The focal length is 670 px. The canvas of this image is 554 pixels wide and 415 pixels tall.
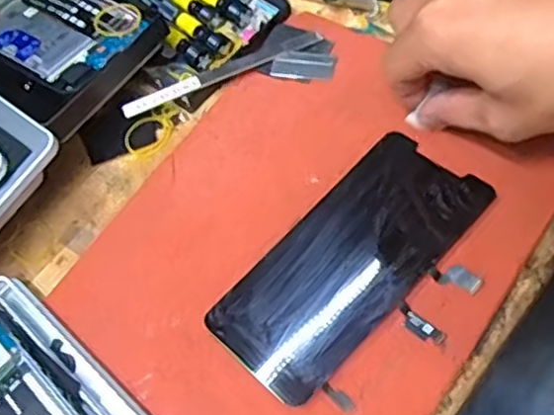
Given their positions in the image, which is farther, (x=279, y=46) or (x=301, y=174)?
(x=279, y=46)

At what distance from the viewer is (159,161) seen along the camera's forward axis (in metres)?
0.397

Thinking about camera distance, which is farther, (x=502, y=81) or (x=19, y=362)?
(x=19, y=362)

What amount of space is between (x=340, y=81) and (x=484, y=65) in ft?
0.415

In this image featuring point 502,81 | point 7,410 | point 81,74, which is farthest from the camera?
point 81,74

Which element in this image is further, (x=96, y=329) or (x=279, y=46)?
(x=279, y=46)

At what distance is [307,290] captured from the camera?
1.100ft

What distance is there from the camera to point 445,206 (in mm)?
342

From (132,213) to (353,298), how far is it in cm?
13.7

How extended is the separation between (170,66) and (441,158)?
180 mm

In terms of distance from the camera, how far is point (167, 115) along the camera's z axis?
411 mm

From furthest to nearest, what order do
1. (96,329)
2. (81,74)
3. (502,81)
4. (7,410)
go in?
(81,74)
(96,329)
(7,410)
(502,81)

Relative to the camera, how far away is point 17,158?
35.1 centimetres

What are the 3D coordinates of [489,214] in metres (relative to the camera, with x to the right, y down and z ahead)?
(0.108, 0.004, 0.338)

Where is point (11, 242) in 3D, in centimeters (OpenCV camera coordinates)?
(-15.5, 2.0, 38.6)

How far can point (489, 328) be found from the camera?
12.41 inches

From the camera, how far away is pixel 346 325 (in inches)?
12.63

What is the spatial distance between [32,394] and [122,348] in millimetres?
47

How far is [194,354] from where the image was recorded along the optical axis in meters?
0.328

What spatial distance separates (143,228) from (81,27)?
0.434 feet

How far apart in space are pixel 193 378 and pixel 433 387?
0.373ft

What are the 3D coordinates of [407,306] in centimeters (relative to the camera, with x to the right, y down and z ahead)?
(6.3, 4.8, 32.1)

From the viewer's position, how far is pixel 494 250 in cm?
32.8
